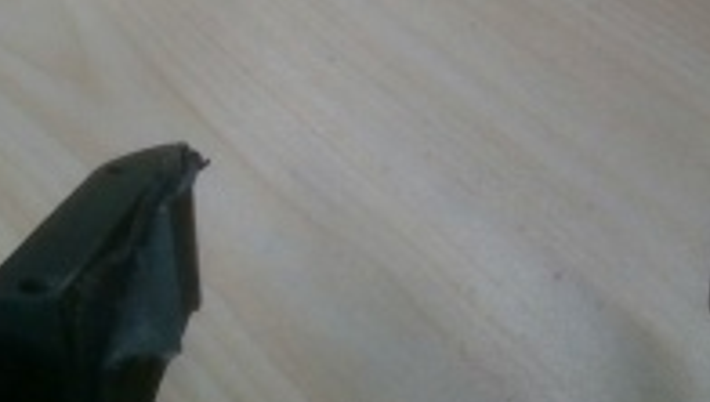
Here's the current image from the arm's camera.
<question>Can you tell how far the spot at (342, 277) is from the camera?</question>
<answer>It's 13.1 centimetres away.</answer>
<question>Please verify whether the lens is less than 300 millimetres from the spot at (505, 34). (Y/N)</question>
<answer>Y</answer>
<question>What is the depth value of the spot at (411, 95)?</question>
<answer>That's 14.5 centimetres.</answer>
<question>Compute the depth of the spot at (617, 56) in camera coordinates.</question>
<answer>Estimated at 14.4 centimetres.</answer>
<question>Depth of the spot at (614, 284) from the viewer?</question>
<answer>It's about 12.6 centimetres away.</answer>
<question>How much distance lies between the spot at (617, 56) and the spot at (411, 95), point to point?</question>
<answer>I'd say 4.0 centimetres.</answer>
